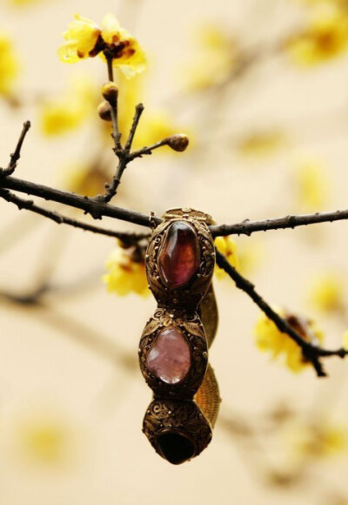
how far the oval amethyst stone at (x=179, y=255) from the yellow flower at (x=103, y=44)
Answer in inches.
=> 3.1
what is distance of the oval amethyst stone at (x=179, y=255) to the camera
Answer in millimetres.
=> 230
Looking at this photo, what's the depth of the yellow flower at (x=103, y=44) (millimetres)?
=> 275
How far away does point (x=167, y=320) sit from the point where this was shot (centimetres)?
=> 23.1
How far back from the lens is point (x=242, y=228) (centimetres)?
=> 24.0
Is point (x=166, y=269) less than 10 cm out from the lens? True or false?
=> false
